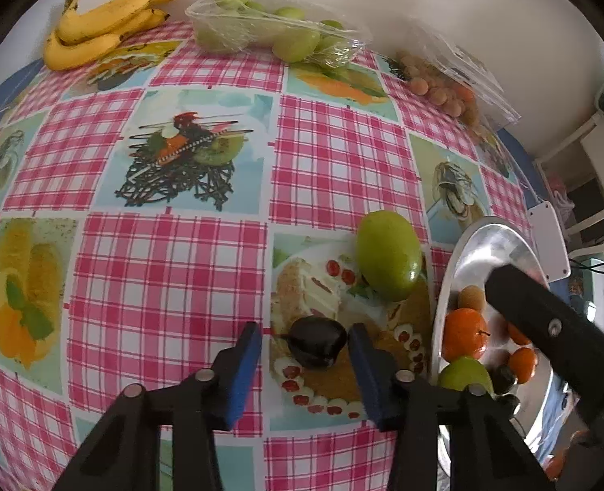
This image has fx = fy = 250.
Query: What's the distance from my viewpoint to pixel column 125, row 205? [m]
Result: 0.126
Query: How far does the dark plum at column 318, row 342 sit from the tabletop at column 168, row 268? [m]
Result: 0.089
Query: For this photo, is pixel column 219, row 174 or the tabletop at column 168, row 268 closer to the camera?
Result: tabletop at column 168, row 268
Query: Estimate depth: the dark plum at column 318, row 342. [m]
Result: 0.112
